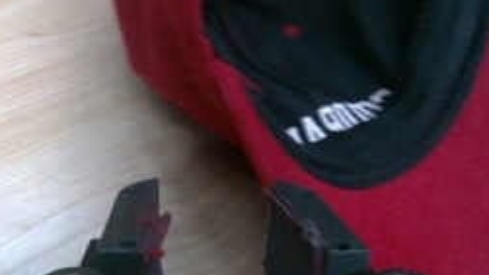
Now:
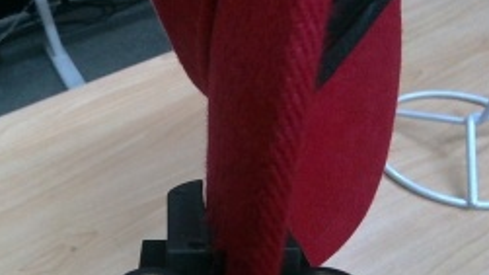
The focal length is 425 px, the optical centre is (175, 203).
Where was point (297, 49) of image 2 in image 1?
moved
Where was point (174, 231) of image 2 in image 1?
on the gripper
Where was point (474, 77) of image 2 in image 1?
out of view
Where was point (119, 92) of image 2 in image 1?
out of view
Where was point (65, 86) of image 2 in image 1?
out of view
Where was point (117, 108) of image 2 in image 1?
out of view
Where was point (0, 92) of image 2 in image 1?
out of view
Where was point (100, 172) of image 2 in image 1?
out of view
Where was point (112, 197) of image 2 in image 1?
out of view
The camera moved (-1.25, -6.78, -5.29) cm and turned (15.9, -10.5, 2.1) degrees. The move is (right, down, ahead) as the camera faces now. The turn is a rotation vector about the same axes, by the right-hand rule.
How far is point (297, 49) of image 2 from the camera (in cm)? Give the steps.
In image 1: it moved, so can't triangulate
Depth by eye ~ 6.3 cm
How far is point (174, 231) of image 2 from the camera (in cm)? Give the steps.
In image 1: it moves with the camera, so can't triangulate
Depth by eye ~ 9.2 cm
